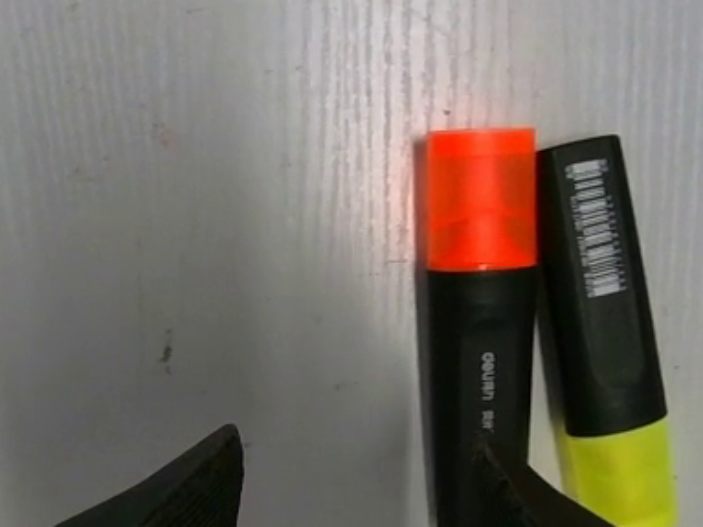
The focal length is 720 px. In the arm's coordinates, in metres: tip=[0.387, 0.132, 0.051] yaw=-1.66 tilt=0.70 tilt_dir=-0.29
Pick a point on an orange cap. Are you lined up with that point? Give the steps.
Orange cap: pixel (479, 169)
Spot straight below the gripper: (335, 399)
Offset right in the image ≈ 0.032 m
Offset up in the image ≈ 0.057 m
Image right, in the arm's axes = (cos(yaw), sin(yaw)) = (cos(-1.66), sin(-1.66)) = (-0.089, -0.996)
Image up, in the arm's axes = (-sin(yaw), cos(yaw)) = (0.996, -0.089)
Move = offset right · image right + offset up · image up = 0.032 · (-0.089, -0.996) + 0.057 · (0.996, -0.089) = (0.054, -0.037) m
New position = tip + move = (0.387, 0.132) + (0.054, -0.037) = (0.441, 0.095) m
Length of the move = √(0.054² + (-0.037)²) = 0.065 m
Lined up (within 0.02 m)? 0.065 ≥ 0.02, so no
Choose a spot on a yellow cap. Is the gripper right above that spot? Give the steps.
Yellow cap: pixel (617, 474)
Spot straight below the gripper: (335, 399)
Offset right in the image ≈ 0.072 m
Offset up in the image ≈ -0.019 m
Image right, in the arm's axes = (cos(yaw), sin(yaw)) = (cos(-1.66), sin(-1.66)) = (-0.089, -0.996)
Image up, in the arm's axes = (-sin(yaw), cos(yaw)) = (0.996, -0.089)
Move = offset right · image right + offset up · image up = 0.072 · (-0.089, -0.996) + (-0.019) · (0.996, -0.089) = (-0.025, -0.070) m
New position = tip + move = (0.387, 0.132) + (-0.025, -0.070) = (0.362, 0.062) m
Length of the move = √((-0.025)² + (-0.070)²) = 0.074 m
Lined up (within 0.02 m)? 0.074 ≥ 0.02, so no
